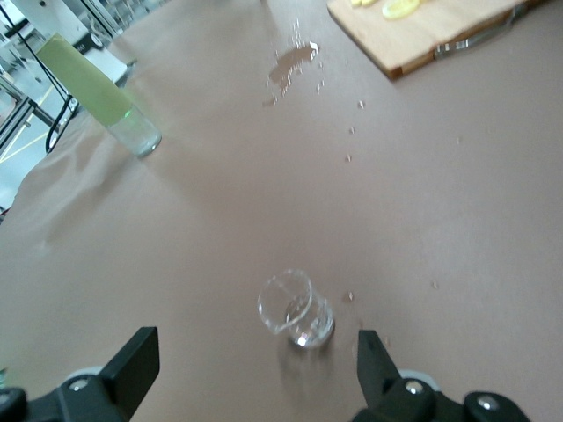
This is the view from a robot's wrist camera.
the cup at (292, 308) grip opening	2.2 in
